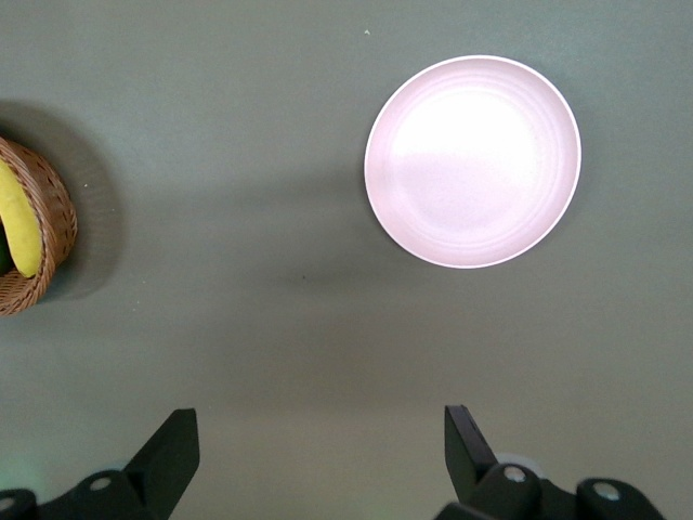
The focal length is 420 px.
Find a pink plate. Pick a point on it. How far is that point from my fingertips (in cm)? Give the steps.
Where the fingertips would meet: at (321, 414), depth: about 16.4 cm
Pink plate: at (472, 152), depth: about 40.5 cm
Forward = object depth - fingertip depth = 40.5 - 16.4 = 24.1 cm
Right of the fingertips: about 13.0 cm
Down from the fingertips: about -16.6 cm
Straight-line distance = sqrt(forward^2 + right^2 + down^2) = sqrt(24.1^2 + 13.0^2 + (-16.6)^2) = 32.0 cm
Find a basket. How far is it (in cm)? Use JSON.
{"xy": [44, 189], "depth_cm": 47.2}
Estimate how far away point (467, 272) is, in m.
0.449
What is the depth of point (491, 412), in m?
0.497
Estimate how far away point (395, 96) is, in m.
0.391
